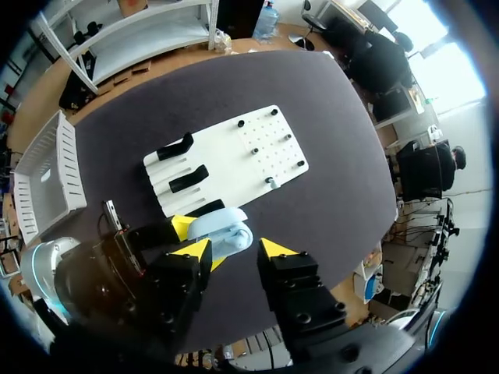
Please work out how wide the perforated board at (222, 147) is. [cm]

Looks like 15.8 centimetres.

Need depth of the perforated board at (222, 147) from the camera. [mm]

About 300 millimetres from the camera.

